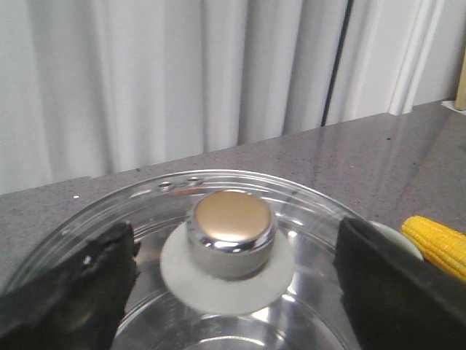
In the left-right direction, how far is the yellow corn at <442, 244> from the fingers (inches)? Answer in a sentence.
In the left-right direction, the yellow corn at <442, 244> is displaced from the claw by 9.3 inches right.
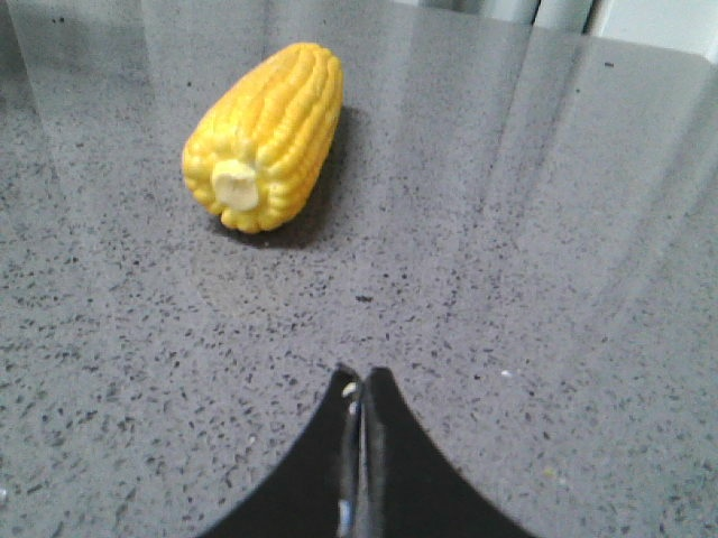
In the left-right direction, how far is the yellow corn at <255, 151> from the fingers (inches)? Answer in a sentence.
In the left-right direction, the yellow corn at <255, 151> is displaced from the claw by 1.5 inches left.
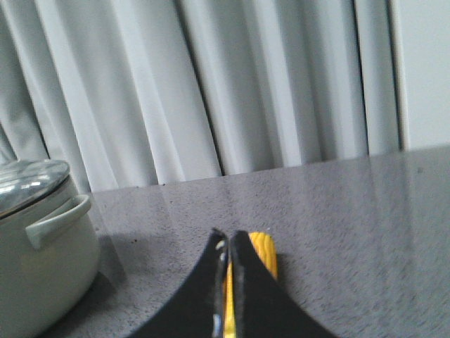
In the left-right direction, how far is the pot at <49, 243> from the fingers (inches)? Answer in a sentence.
In the left-right direction, the pot at <49, 243> is displaced from the claw by 6.8 inches left.
